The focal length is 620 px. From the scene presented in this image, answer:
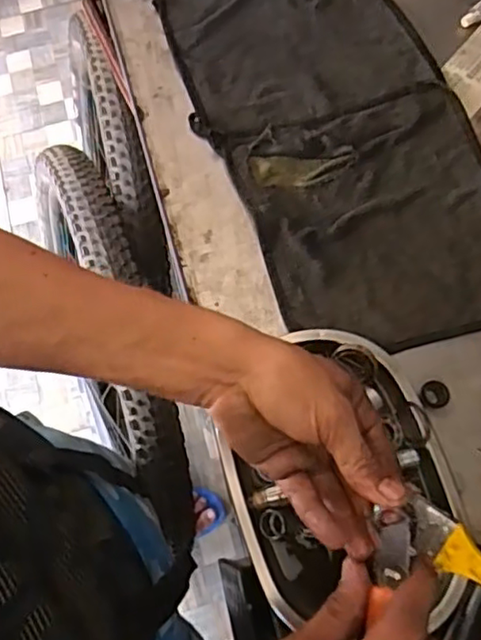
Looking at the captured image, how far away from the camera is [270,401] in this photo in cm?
37.2

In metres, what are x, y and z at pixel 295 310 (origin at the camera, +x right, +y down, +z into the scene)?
(0.046, -0.009, 0.526)

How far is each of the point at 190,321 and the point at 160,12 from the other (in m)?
0.401

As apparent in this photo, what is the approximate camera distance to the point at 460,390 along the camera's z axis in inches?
20.26

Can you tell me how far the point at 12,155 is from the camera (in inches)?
59.27

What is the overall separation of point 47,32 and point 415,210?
1.418 m

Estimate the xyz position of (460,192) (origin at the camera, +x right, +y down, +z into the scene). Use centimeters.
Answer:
(19.3, -11.4, 55.9)

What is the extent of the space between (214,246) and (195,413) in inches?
33.17

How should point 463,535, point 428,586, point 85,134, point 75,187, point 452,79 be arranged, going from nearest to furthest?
point 428,586
point 463,535
point 452,79
point 75,187
point 85,134

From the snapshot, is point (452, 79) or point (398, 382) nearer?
point (398, 382)

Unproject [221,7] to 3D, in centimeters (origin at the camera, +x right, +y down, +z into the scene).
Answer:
(-1.9, -31.7, 61.6)

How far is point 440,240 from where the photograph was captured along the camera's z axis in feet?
1.796

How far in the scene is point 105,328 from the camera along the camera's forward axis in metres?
0.371

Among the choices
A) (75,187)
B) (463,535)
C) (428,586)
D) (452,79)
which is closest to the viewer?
(428,586)

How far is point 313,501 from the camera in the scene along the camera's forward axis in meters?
0.381

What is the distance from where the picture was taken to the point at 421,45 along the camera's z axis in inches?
23.75

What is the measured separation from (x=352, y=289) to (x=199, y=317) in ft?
0.649

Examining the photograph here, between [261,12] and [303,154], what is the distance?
0.556 ft

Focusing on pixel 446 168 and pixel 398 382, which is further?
pixel 446 168

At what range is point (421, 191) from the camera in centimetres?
56.0

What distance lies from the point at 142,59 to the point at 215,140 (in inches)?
4.97

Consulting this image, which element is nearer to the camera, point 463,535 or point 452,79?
point 463,535

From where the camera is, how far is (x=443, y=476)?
0.468 meters
